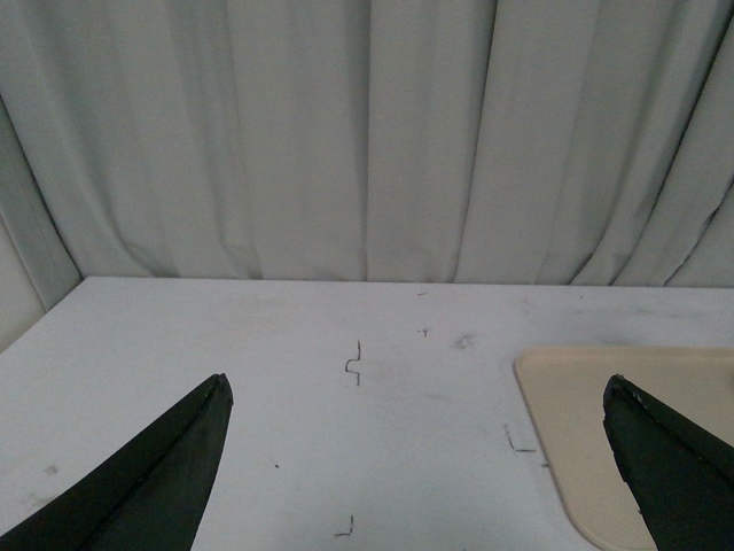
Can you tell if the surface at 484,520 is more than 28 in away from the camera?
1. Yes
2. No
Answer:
2.
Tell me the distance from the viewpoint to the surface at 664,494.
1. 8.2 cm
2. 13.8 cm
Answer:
1.
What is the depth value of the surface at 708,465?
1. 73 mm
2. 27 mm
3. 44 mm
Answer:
1.
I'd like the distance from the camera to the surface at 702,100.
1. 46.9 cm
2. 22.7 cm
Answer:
1.
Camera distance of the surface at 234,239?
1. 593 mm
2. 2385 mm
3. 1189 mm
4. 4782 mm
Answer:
1.
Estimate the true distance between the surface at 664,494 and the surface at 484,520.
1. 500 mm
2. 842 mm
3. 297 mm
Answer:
3.
